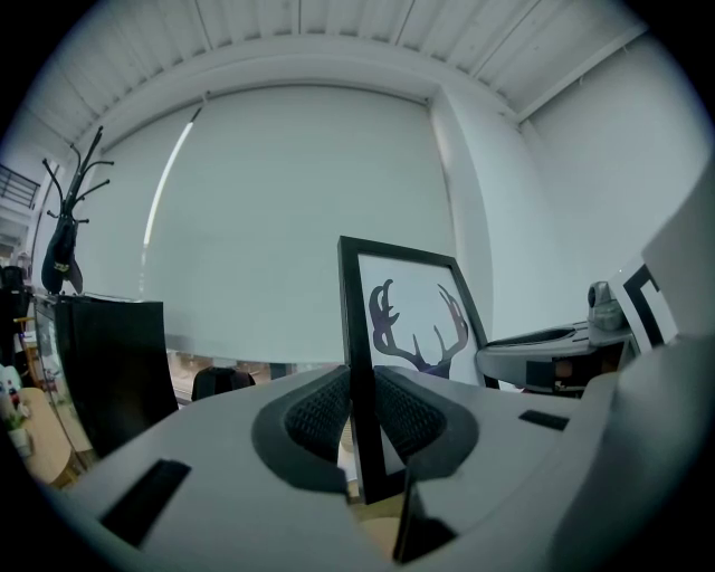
> Looking from the camera, how much further away is the point at 321,258 than the point at 368,301? No need to be exact.
The distance from the camera to the point at 321,258 exceeds that to the point at 368,301 by 58 centimetres.
> What distance separates the point at 324,340 from the camera? No need to be exact.
The photo places the point at 324,340 at a depth of 69 centimetres.
> distance from camera to the point at 222,171? No need to be exact.
The camera sees the point at 222,171 at a depth of 63 centimetres.
> What's the distance between the point at 324,340 and the point at 368,301? No need to be exact.
Going straight from the point at 324,340 to the point at 368,301 covers 62 centimetres.
